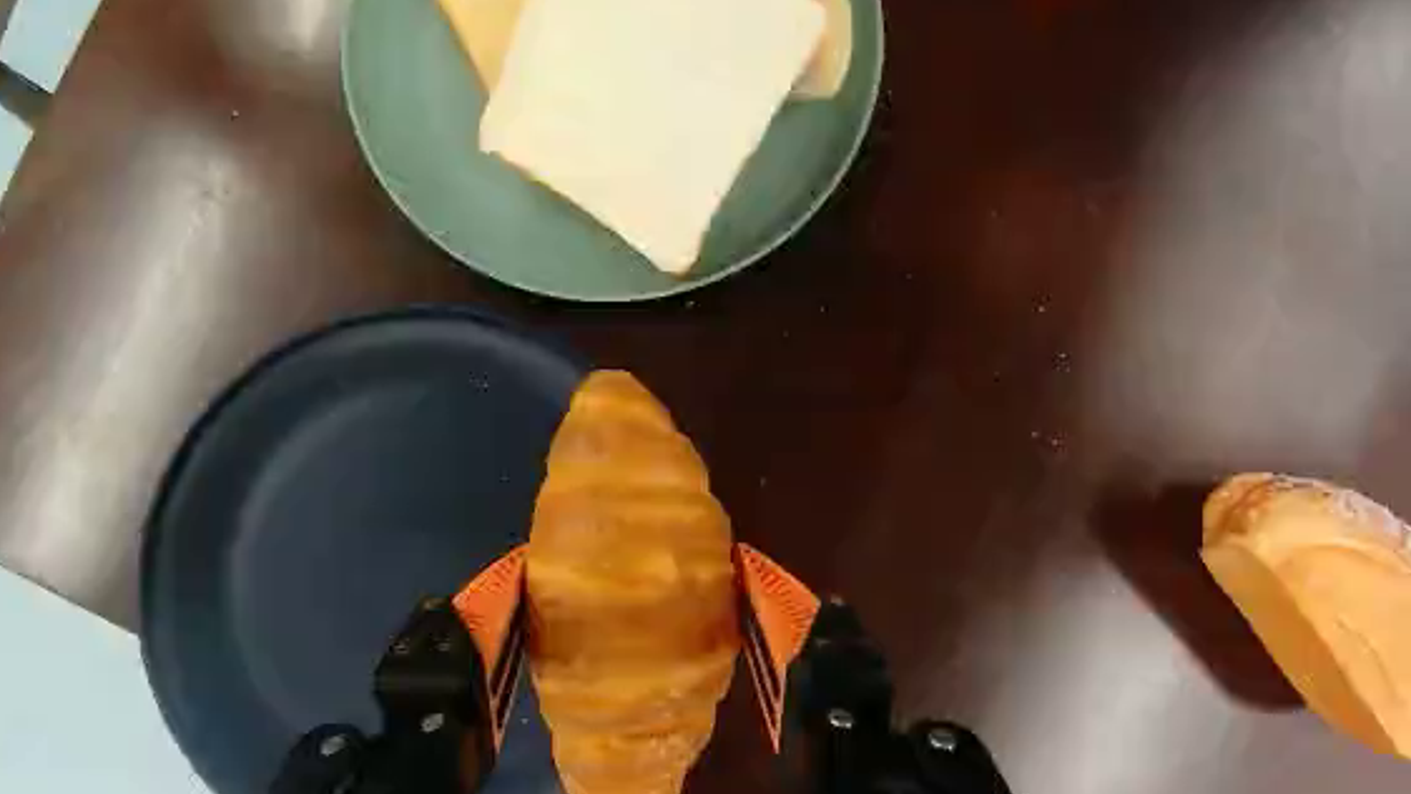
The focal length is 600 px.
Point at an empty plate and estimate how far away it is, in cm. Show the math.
Pixel: (310, 579)
Edges: (170, 728), (485, 317)
Span in pixels = sqrt((485 - 170)^2 + (728 - 317)^2) = 518 px
Actual span: about 23.5 cm
Distance = focal length * actual span / span in pixels = 600 * 23.5 / 518 = 27.2 cm
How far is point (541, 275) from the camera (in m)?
0.282
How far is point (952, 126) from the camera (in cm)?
29.3
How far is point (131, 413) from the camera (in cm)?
29.8
